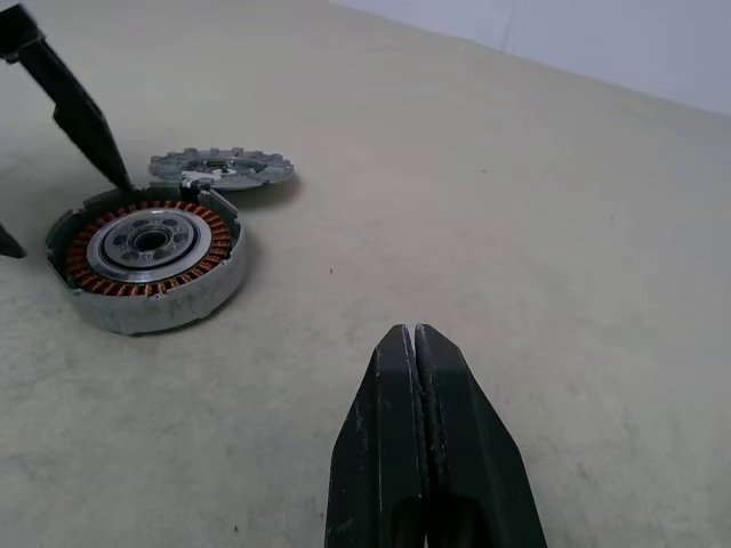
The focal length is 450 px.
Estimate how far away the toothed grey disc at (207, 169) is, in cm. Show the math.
Real span ≈ 8.3 cm
Edge pixels: (149, 169), (294, 169)
Span in the image = 294 − 149 = 145 px
Distance from the camera = focal length × real span / span in the image = 450 × 8.3 / 145 = 25.8 cm
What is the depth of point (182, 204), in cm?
23.2
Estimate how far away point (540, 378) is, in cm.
18.9
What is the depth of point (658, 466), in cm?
16.2
